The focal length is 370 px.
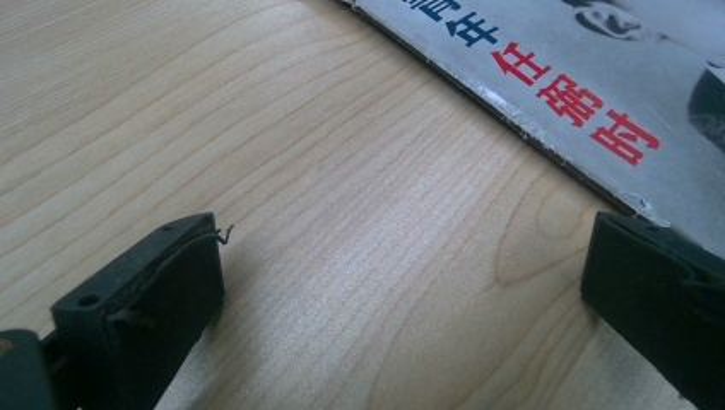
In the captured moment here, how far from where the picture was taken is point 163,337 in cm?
6.5

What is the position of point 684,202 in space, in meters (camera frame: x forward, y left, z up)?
(0.102, -0.089, 0.001)

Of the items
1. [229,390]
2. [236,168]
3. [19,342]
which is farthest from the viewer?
[236,168]

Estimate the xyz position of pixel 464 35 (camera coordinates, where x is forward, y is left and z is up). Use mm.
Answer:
(127, -35, 59)

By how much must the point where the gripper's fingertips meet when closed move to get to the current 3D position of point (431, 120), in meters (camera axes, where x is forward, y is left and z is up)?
(0.006, -0.013, 0.035)

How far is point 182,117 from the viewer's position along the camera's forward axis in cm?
12.1

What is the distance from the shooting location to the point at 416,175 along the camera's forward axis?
110 mm

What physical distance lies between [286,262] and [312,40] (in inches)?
3.32

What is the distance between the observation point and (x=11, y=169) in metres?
0.11

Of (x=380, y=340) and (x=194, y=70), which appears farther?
(x=194, y=70)

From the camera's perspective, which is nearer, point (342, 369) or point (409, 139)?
point (342, 369)

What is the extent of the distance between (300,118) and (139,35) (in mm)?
75

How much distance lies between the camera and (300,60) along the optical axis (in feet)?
0.43

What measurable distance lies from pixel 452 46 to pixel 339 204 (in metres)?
0.07

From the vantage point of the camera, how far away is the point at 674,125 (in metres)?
0.11

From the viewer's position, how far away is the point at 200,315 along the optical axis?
0.250 feet

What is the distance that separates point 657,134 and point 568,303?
6.3 centimetres

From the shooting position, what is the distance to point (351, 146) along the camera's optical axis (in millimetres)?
115

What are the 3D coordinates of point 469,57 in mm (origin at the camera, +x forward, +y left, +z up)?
(122, -35, 49)

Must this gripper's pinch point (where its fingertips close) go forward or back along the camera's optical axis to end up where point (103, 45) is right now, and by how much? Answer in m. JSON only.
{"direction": "forward", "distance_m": 0.022}

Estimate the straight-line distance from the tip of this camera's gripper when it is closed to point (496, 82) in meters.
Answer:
0.06

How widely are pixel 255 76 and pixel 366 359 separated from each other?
0.10m

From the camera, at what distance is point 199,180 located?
11.0 cm

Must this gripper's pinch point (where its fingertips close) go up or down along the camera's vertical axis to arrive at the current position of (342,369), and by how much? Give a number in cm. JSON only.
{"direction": "down", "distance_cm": 3.1}

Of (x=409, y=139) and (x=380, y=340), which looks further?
(x=409, y=139)

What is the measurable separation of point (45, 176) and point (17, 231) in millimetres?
18

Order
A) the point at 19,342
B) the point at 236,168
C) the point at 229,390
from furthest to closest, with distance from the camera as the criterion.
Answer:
the point at 236,168 > the point at 229,390 > the point at 19,342
